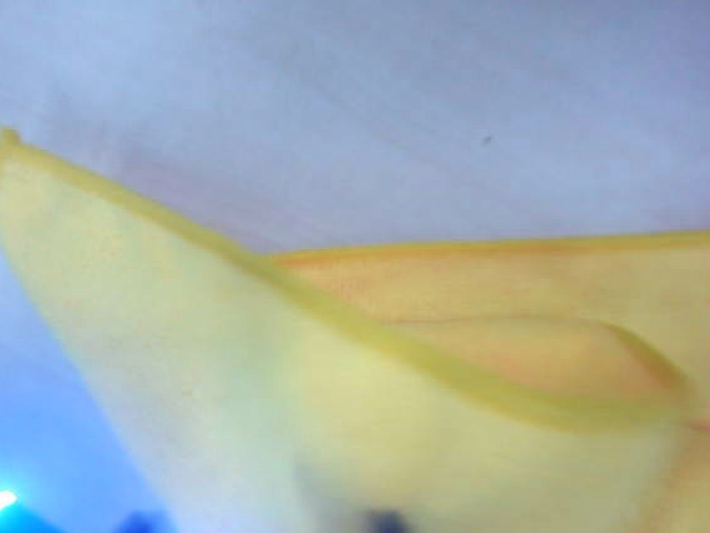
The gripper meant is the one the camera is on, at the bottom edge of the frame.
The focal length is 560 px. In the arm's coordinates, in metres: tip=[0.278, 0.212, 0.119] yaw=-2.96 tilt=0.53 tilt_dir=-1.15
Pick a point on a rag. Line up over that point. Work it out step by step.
Rag: at (324, 411)
Where the gripper would land: (331, 404)
Offset right in the image ≈ -0.002 m
Offset up in the image ≈ -0.003 m
Image right, in the arm's axes = (cos(yaw), sin(yaw)) = (cos(-2.96), sin(-2.96)) = (-0.984, -0.181)
Image up, in the arm's axes = (-sin(yaw), cos(yaw)) = (0.181, -0.984)
Move = offset right × image right + offset up × image up = -0.002 × (-0.984, -0.181) + (-0.003) × (0.181, -0.984) = (0.001, 0.003) m
Target = tip + move = (0.278, 0.212) + (0.001, 0.003) = (0.279, 0.215) m
Distance to move = √(0.001² + 0.003²) = 0.003 m
Lined up already (within 0.02 m)? 0.003 < 0.02, so yes
